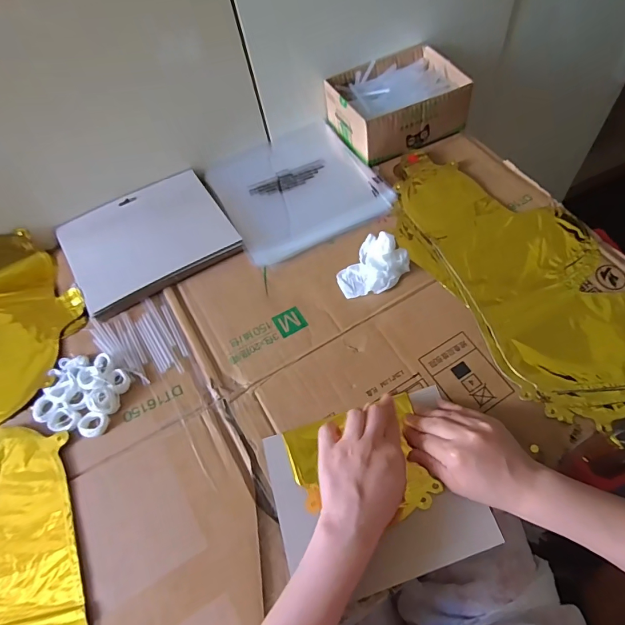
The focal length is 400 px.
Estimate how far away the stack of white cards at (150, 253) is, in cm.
51.8
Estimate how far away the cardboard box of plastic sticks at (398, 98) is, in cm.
59.8
